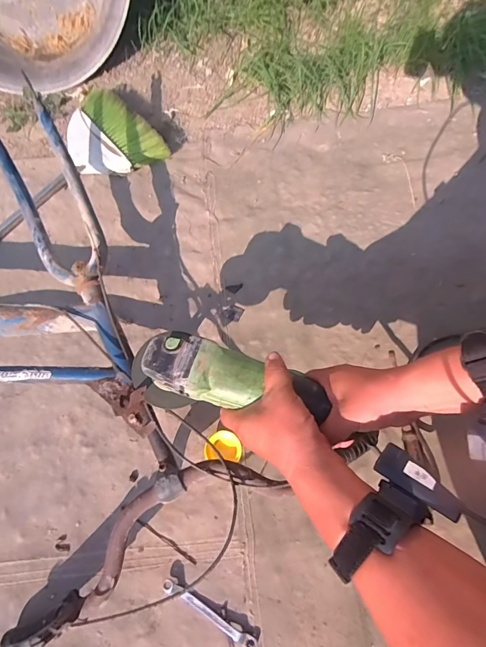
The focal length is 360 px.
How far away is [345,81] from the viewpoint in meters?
0.84

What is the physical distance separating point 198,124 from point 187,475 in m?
0.79

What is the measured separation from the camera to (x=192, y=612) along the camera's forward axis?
1.572ft

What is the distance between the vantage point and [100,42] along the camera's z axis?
2.958ft

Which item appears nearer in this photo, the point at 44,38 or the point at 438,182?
the point at 438,182

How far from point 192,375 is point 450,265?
532mm

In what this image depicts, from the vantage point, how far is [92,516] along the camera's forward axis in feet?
1.77

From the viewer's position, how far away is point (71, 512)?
1.776ft

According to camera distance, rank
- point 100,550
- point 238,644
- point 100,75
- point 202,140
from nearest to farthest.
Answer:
point 238,644 → point 100,550 → point 202,140 → point 100,75

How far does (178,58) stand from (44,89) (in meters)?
0.35

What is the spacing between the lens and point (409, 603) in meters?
0.24

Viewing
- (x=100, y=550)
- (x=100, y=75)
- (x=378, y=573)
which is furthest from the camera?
(x=100, y=75)

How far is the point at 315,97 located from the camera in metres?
0.85

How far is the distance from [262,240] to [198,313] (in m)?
0.19

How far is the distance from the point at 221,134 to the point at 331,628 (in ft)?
3.05

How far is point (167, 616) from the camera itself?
484 millimetres

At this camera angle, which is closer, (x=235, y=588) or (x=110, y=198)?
(x=235, y=588)

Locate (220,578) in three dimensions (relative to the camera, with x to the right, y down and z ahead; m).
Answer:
(-0.031, 0.353, 0.502)

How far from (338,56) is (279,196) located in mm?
386

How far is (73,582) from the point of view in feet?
1.64

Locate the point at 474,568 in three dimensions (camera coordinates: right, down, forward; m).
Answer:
(0.166, 0.176, 0.259)

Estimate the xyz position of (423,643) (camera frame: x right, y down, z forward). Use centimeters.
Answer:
(11.3, 20.1, 22.8)
